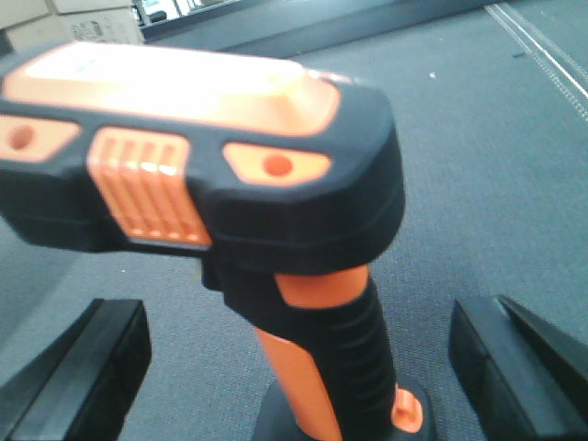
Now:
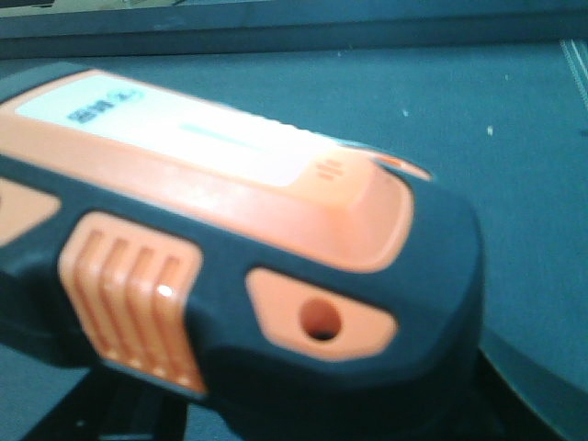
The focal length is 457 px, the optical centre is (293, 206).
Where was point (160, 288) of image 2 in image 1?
moved
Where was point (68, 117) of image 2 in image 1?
moved
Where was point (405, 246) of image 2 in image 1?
moved
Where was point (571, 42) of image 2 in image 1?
[494, 5]
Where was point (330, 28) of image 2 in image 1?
[276, 38]
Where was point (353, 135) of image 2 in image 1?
hidden
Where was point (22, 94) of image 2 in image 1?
moved
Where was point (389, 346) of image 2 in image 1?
moved
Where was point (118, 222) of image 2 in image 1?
moved
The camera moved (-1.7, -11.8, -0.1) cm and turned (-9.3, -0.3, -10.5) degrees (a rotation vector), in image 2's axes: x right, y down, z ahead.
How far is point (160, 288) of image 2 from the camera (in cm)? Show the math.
In image 1: it moved, so can't triangulate
Estimated depth ≈ 5.8 cm
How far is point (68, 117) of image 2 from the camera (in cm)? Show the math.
In image 1: it moved, so can't triangulate
Estimated depth ≈ 7.6 cm
